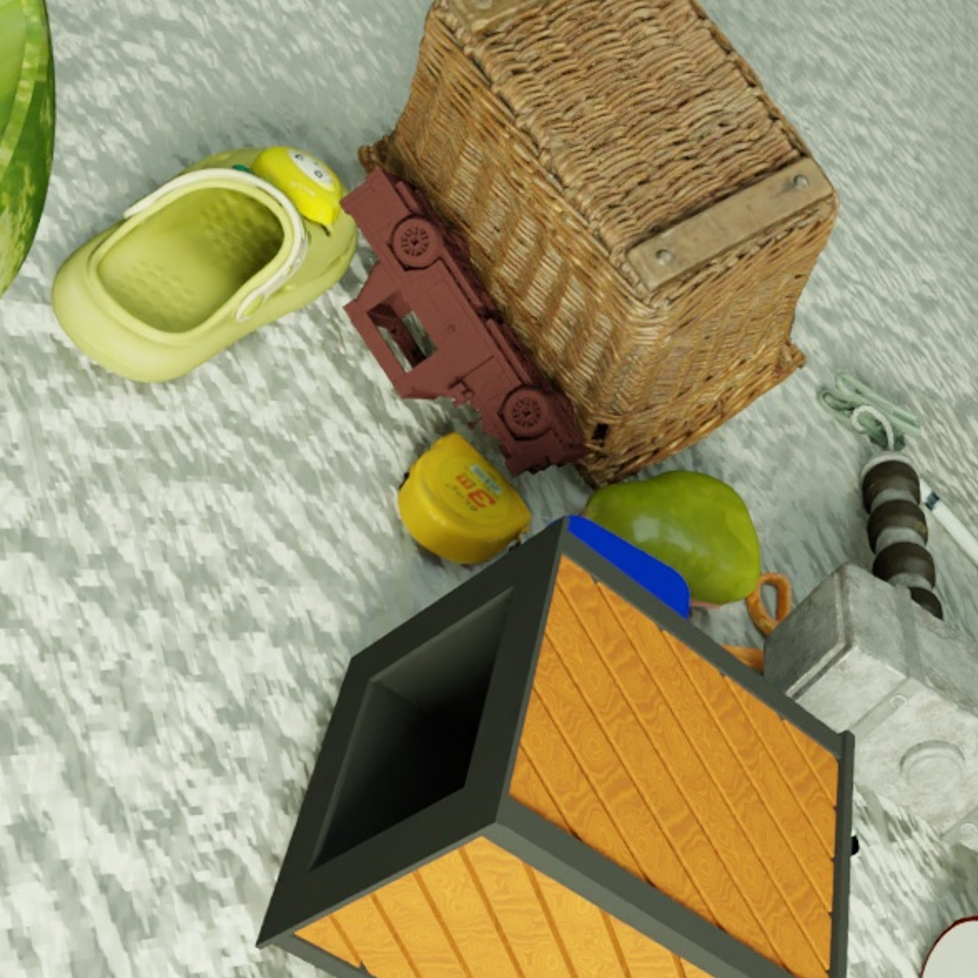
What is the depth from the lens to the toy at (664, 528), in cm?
83.9
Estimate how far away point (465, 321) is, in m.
0.748
